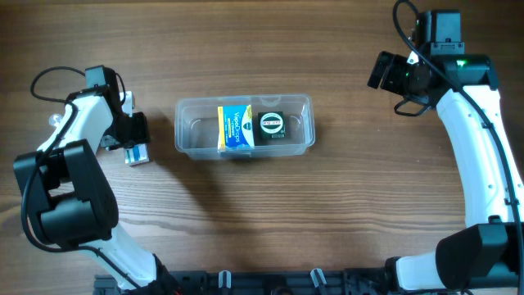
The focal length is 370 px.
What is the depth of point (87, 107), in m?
0.603
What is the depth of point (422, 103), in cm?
68.5
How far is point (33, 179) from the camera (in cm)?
46.7
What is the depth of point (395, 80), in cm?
67.7
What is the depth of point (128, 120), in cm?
79.2
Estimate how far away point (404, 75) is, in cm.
65.2
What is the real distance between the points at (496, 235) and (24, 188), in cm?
55.4
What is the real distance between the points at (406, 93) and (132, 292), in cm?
60.4
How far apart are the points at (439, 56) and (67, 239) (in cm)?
55.4
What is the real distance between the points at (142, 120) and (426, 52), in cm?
59.4
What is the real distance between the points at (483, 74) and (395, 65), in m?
0.198
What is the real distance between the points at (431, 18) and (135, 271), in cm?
61.5
